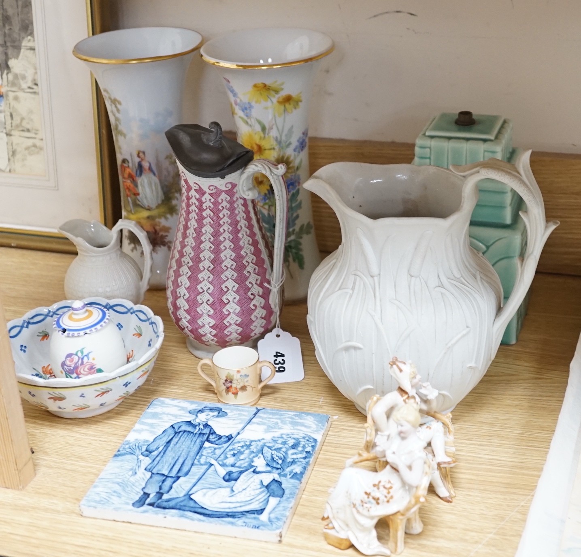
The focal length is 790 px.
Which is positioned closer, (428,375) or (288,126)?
(428,375)

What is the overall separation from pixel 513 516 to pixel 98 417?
1.34 ft

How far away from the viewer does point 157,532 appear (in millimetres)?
649

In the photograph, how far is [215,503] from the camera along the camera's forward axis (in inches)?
26.2

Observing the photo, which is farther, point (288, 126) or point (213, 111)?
point (213, 111)

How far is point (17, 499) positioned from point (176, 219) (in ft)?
1.39

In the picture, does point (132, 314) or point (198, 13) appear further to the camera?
point (198, 13)

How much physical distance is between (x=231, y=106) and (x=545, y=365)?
0.46 m

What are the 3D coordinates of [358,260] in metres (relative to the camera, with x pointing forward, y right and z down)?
(0.72, 0.06, -0.02)

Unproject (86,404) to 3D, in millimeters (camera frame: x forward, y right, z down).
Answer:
(755, -196, 121)

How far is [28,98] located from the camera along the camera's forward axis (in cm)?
106

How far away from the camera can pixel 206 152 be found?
0.80 m

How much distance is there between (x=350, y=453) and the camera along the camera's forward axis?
738 millimetres

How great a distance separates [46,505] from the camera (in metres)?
0.68

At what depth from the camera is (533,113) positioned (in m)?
0.97

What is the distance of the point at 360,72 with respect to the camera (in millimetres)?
1003

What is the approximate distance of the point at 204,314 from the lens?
85 centimetres

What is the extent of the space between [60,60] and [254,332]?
0.46m

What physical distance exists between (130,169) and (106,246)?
0.34ft

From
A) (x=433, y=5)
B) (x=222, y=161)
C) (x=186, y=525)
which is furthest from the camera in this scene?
(x=433, y=5)

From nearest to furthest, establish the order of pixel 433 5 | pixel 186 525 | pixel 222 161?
pixel 186 525
pixel 222 161
pixel 433 5

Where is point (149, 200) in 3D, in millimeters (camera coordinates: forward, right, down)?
(987, -177, -97)

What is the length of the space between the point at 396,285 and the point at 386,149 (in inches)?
13.8
